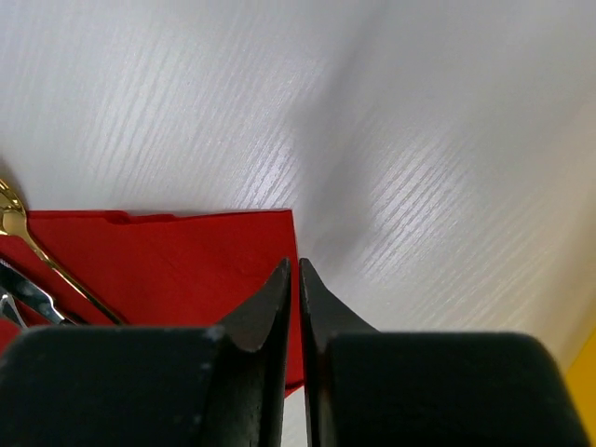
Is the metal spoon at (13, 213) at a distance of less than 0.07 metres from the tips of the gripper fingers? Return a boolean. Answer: False
